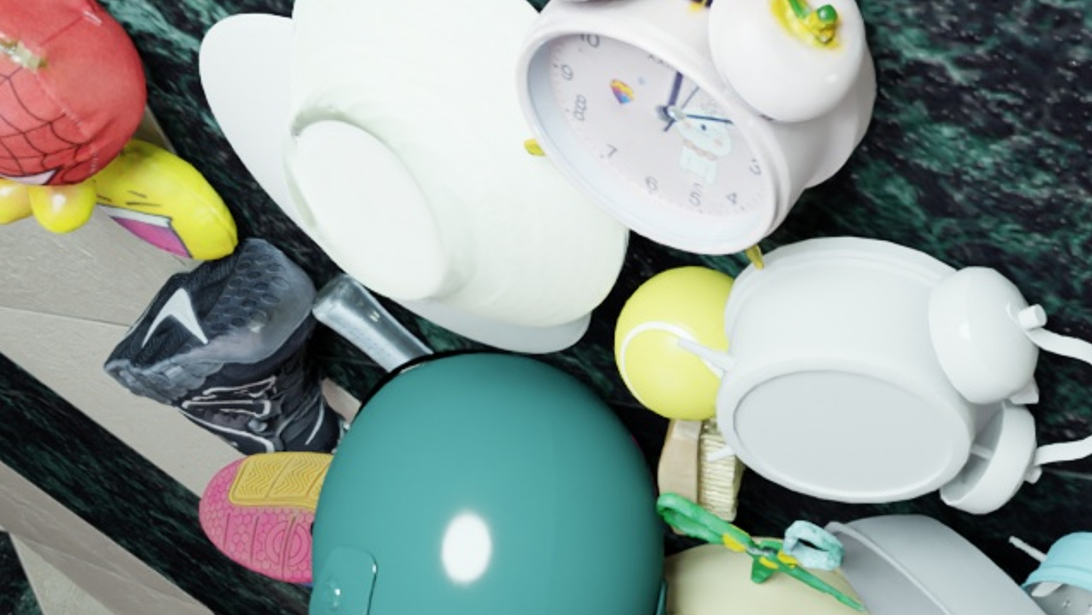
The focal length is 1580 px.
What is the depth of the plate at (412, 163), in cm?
77.6
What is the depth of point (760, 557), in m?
0.764
